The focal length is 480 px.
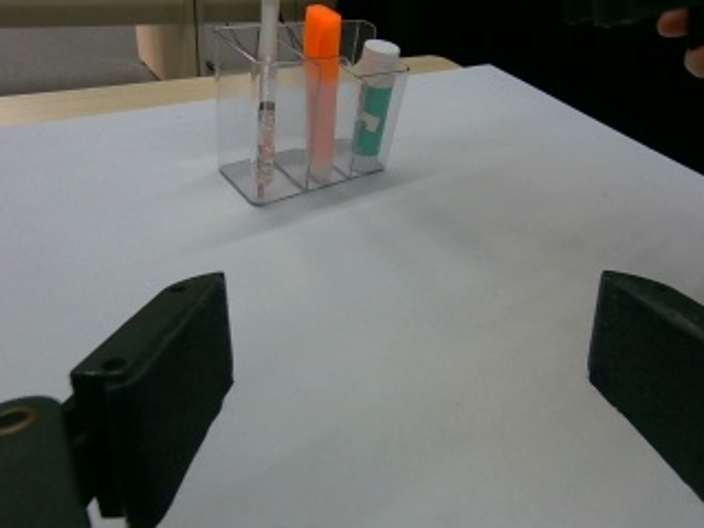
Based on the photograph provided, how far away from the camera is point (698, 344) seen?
0.247ft

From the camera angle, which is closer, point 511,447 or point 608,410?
point 511,447

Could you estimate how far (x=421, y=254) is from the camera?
32.9cm

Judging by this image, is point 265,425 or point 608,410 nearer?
point 265,425

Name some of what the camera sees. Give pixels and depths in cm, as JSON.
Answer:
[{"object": "organizer", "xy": [306, 113], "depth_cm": 31.1}]

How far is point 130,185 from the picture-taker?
336mm

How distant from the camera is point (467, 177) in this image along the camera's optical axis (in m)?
0.420

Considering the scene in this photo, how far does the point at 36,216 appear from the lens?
29.8 centimetres

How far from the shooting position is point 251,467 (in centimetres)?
20.4

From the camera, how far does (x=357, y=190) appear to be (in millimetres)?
376

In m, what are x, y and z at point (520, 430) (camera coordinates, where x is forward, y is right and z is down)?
(0.236, 0.085, 0.083)

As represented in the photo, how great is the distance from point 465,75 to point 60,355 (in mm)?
568

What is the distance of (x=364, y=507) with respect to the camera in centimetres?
19.8

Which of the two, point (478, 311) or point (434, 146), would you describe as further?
point (434, 146)

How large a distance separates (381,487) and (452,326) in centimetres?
10.7

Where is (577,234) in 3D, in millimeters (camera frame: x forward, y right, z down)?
(379, 184, -24)

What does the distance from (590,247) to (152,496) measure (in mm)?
374

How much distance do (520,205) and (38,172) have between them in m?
0.361
